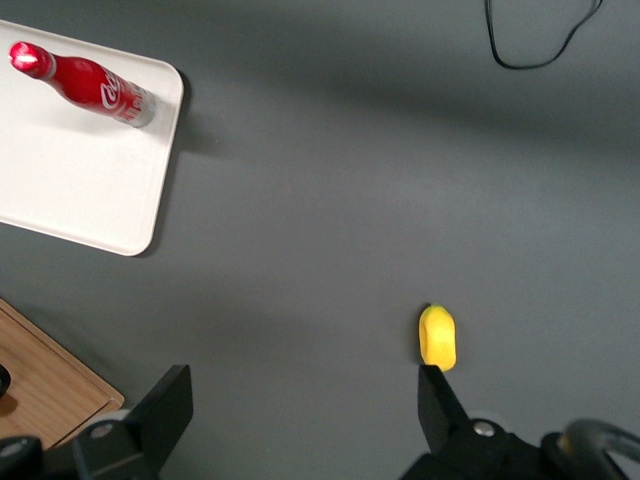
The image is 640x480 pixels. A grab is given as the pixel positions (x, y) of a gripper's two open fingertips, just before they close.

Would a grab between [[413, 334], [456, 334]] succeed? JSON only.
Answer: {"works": true}

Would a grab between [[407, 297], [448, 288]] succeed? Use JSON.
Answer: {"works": false, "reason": "misses"}

